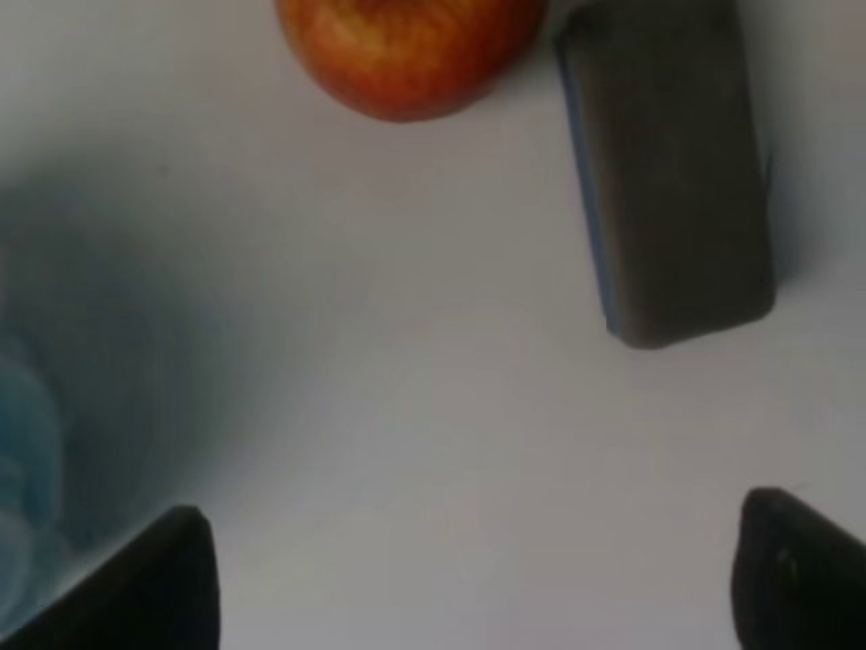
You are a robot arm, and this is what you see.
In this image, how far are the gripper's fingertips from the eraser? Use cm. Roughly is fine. About 17 cm.
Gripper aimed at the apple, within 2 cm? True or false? False.
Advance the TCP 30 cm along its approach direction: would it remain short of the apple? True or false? False.
